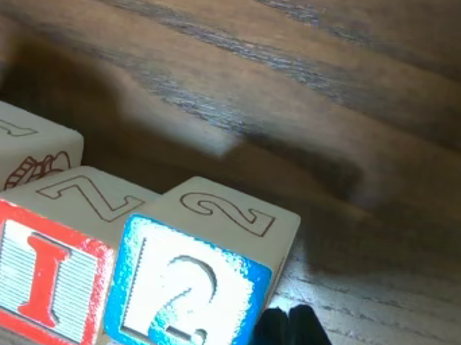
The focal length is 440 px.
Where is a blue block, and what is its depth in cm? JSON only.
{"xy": [188, 291], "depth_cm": 8.4}
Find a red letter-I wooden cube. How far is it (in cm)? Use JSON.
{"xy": [57, 220], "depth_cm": 8.8}
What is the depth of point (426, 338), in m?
0.107
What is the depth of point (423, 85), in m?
0.093
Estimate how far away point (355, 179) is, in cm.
10.2
